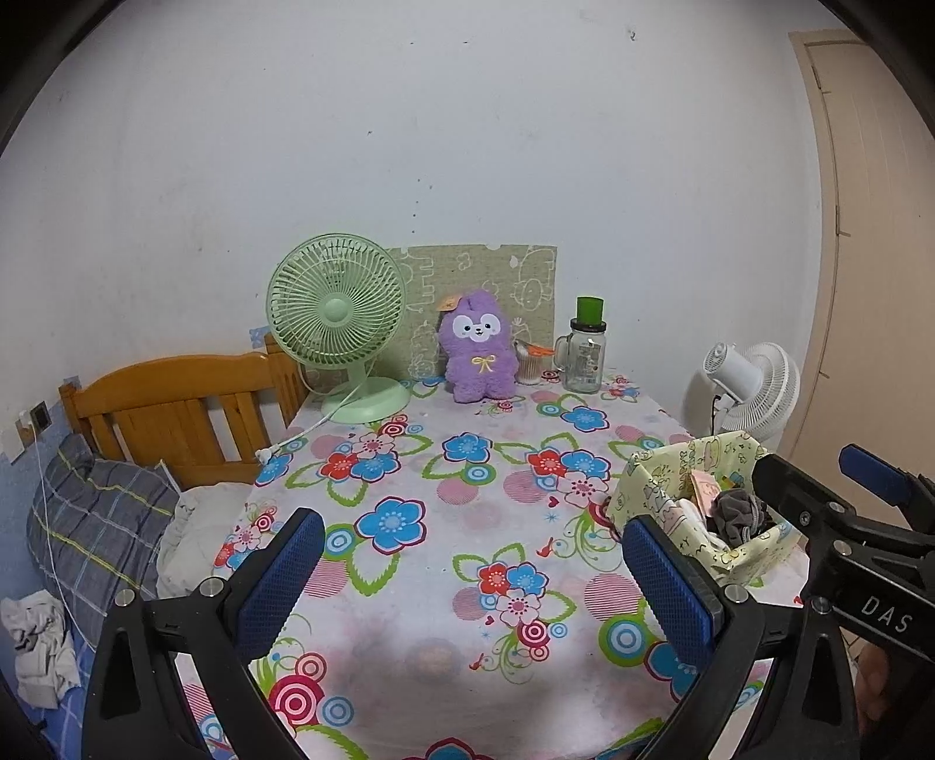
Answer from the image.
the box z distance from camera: 295 millimeters
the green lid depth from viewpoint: 629 millimeters
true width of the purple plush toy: 131 millimeters
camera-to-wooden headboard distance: 672 millimeters
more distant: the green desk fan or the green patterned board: the green patterned board
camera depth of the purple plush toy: 650 millimeters
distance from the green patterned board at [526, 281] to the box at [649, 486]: 548 millimeters
